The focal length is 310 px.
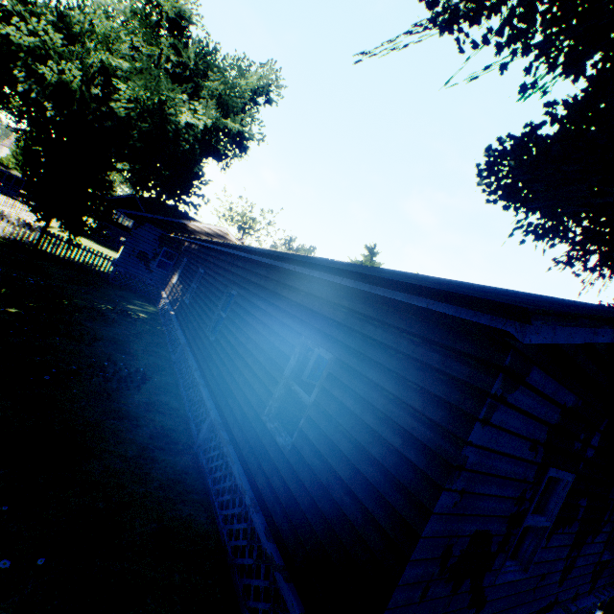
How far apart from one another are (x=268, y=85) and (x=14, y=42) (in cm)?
2206

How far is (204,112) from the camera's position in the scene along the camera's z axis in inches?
1210

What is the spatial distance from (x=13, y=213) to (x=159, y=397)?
30757mm

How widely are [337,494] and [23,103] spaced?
45.5m

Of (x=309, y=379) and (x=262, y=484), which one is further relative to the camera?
(x=309, y=379)

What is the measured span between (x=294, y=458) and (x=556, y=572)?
16.1 ft

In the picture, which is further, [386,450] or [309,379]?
[309,379]

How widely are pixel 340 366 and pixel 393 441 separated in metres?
1.32

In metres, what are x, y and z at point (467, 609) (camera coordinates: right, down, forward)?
(1.88, 3.54, 3.59)

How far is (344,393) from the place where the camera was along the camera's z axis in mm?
4059

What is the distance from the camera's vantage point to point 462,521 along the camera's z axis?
3.02 metres

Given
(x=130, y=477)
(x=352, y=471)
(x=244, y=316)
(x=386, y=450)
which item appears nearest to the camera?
(x=386, y=450)

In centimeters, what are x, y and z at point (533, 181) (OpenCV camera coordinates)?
(1316, -726, 1781)

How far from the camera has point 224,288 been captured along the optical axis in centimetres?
985

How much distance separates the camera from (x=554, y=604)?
5.49m

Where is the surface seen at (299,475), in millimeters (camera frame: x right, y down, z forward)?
(-97, 2262, 4125)

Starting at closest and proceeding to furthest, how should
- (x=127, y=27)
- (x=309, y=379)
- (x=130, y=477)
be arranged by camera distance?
(x=130, y=477) < (x=309, y=379) < (x=127, y=27)

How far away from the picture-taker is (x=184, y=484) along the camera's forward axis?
5.84 metres

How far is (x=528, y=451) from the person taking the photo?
11.1 ft

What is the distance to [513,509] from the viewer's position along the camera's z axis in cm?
358

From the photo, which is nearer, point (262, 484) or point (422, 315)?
point (422, 315)

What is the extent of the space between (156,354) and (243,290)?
5438 millimetres

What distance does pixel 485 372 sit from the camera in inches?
111
